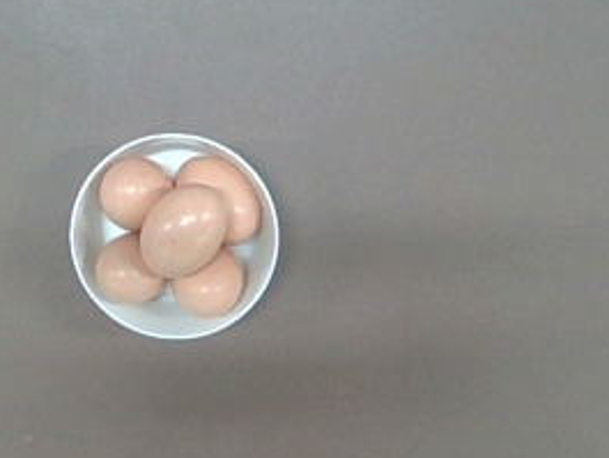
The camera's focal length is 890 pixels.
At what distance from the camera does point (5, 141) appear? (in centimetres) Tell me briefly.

Point (5, 141) has a depth from the camera of 53.1 centimetres.

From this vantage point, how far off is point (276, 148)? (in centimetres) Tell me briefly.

Relative to the camera, point (276, 148) sits at a depth of 54.4 centimetres.

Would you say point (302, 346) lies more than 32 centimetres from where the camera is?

Yes

